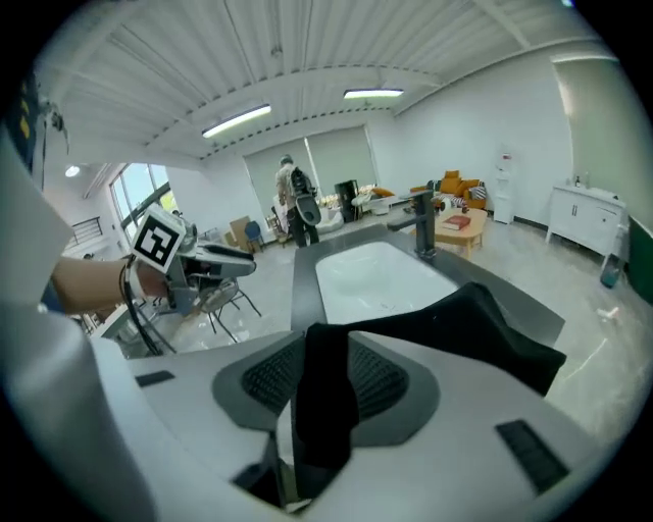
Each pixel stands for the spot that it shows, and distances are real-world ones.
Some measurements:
- pixel (x=407, y=183)–pixel (x=309, y=133) distance: 3.21m
- Distance (pixel (x=396, y=157), pixel (x=323, y=198)): 2.54m
- lens-to-pixel (x=452, y=213) distance: 1.42m
- pixel (x=396, y=157) camera depth: 3.90m
- pixel (x=323, y=198) depth estimate: 4.26m
